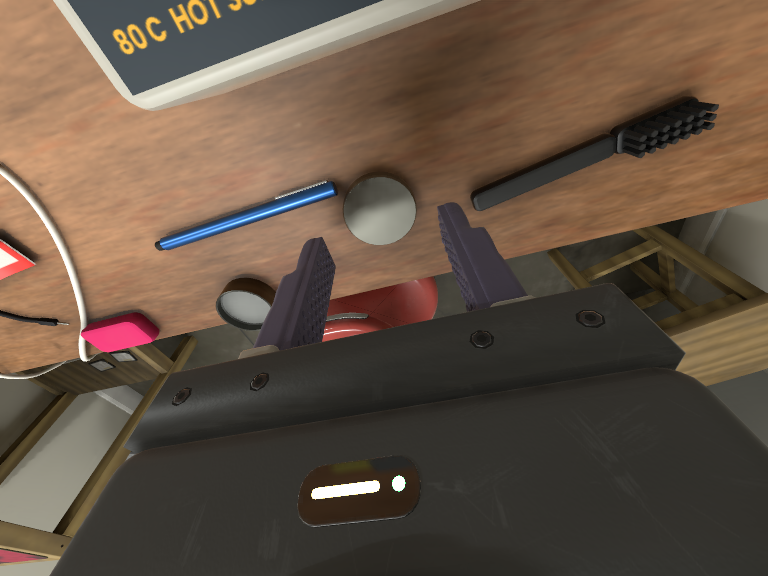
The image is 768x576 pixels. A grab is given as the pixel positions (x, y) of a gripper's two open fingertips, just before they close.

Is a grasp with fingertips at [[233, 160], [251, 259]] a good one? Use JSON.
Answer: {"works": true}

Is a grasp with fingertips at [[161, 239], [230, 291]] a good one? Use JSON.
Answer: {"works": false, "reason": "off_balance"}

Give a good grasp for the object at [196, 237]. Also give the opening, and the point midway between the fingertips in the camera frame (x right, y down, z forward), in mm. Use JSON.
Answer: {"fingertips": [[227, 191], [258, 237]], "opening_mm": 31, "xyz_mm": [-84, -43, 173]}

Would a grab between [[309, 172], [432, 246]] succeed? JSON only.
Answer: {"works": false, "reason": "blocked"}

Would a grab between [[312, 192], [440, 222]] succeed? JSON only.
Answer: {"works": false, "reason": "blocked"}

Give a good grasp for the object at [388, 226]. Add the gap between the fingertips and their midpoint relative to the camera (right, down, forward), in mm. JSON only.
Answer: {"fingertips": [[375, 267], [385, 127]], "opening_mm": 85, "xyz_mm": [-3, -47, 172]}

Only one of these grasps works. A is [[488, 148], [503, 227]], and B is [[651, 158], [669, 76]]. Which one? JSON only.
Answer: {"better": "B", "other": "off_balance"}

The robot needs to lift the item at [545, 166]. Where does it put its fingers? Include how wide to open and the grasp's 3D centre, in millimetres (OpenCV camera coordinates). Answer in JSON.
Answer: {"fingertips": [[613, 90], [633, 177]], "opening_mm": 51, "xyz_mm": [123, -77, 148]}

